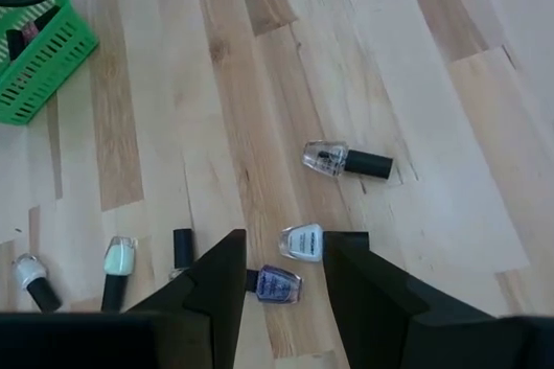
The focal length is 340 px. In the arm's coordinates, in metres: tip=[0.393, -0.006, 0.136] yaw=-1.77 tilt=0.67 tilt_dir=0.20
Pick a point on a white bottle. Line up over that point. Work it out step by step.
White bottle: at (300, 240)
Where the gripper would land: (328, 259)
Gap right in the picture: about -0.017 m
Gap up in the picture: about 0.012 m
Picture right, in the arm's axes = (cos(yaw), sin(yaw)) = (cos(-1.77), sin(-1.77)) = (-0.198, -0.980)
Picture up, in the arm's axes = (-sin(yaw), cos(yaw)) = (0.980, -0.198)
Move = gap right * picture right + gap up * picture up = -0.017 * (-0.198, -0.980) + 0.012 * (0.980, -0.198) = (0.015, 0.014) m
Target = tip + move = (0.393, -0.006) + (0.015, 0.014) = (0.408, 0.008) m
Length of the move = sqrt(0.015^2 + 0.014^2) = 0.021 m
Lined up already (within 0.02 m)? 0.021 >= 0.02, so no
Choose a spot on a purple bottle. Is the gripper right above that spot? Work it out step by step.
Purple bottle: at (278, 284)
Where the gripper would land: (328, 259)
Gap right in the picture: about -0.033 m
Gap up in the picture: about -0.018 m
Picture right, in the arm's axes = (cos(yaw), sin(yaw)) = (cos(-1.77), sin(-1.77)) = (-0.198, -0.980)
Picture up, in the arm's axes = (-sin(yaw), cos(yaw)) = (0.980, -0.198)
Move = gap right * picture right + gap up * picture up = -0.033 * (-0.198, -0.980) + (-0.018) * (0.980, -0.198) = (-0.011, 0.036) m
Target = tip + move = (0.393, -0.006) + (-0.011, 0.036) = (0.382, 0.030) m
Length of the move = sqrt((-0.011)^2 + 0.036^2) = 0.038 m
Lined up (within 0.02 m)? 0.038 >= 0.02, so no
